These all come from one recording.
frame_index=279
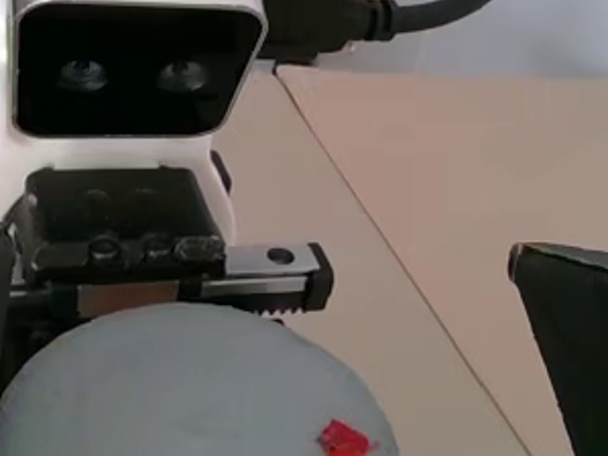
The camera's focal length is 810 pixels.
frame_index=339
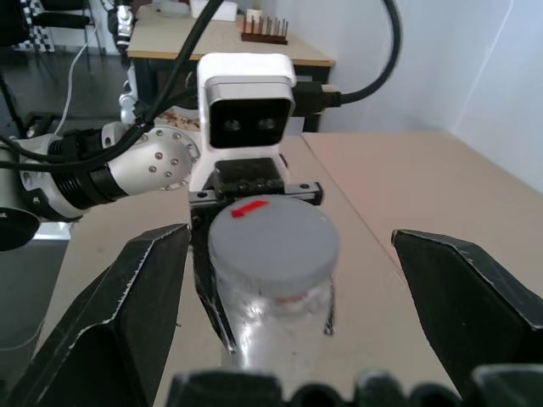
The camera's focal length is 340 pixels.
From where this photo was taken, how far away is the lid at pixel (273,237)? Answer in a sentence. The z-distance from the camera to the lid at pixel (273,237) is 4.8 inches.
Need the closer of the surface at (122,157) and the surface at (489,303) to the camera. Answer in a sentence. The surface at (122,157) and the surface at (489,303) differ in depth, and the closer of them is the surface at (489,303).
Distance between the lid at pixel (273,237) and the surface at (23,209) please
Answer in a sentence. Between the lid at pixel (273,237) and the surface at (23,209), the distance is 8.9 inches.
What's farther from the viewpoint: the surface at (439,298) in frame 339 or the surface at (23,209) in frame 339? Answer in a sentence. Looking at the surface at (439,298) in frame 339 and the surface at (23,209) in frame 339, the one further back is the surface at (23,209) in frame 339.
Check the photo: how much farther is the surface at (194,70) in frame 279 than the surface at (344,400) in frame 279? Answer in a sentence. With the surface at (344,400) in frame 279 set to zero depth, the surface at (194,70) in frame 279 sits at 1.4 inches.
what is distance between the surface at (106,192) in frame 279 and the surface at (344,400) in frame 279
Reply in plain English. Straight-line distance, the surface at (106,192) in frame 279 to the surface at (344,400) in frame 279: 2.8 inches.
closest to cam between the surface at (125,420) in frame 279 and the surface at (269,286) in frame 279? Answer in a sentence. Between the surface at (125,420) in frame 279 and the surface at (269,286) in frame 279, the one more in the foreground is the surface at (125,420) in frame 279.
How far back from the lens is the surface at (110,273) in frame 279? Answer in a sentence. The estimated depth of the surface at (110,273) in frame 279 from the camera is 5.6 inches.
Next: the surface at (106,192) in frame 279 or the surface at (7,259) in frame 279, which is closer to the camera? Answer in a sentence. Of the two, the surface at (106,192) in frame 279 and the surface at (7,259) in frame 279, the one nearest the camera is the surface at (7,259) in frame 279.
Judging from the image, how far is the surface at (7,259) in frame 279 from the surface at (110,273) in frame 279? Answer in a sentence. distance from the surface at (7,259) in frame 279 to the surface at (110,273) in frame 279 is roughly 2.1 inches
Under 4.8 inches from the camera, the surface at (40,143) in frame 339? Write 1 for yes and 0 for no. 0
